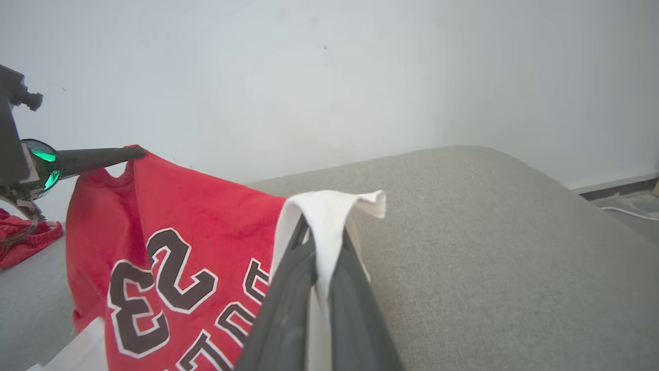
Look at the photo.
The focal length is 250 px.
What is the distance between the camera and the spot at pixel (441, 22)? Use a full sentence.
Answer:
From the viewpoint of this photo, the spot at pixel (441, 22) is 0.473 m away.
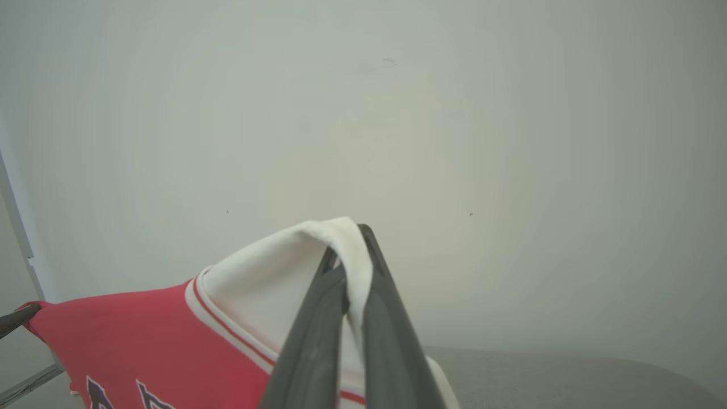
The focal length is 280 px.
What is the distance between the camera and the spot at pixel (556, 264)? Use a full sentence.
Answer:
From the viewpoint of this photo, the spot at pixel (556, 264) is 0.486 m away.
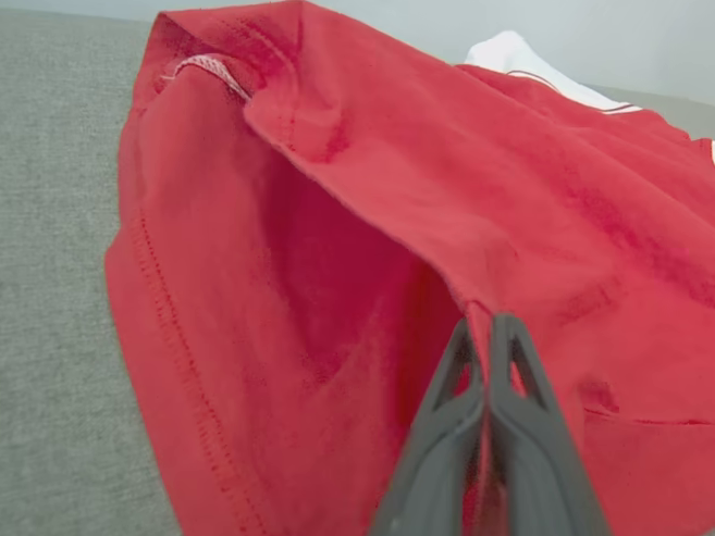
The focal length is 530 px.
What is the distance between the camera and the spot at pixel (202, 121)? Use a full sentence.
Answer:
From the viewpoint of this photo, the spot at pixel (202, 121) is 0.220 m away.
